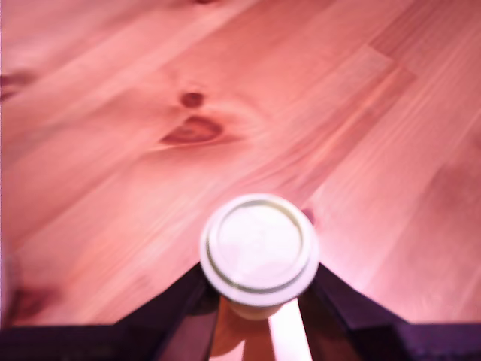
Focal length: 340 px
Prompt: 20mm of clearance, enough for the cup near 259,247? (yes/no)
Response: No.

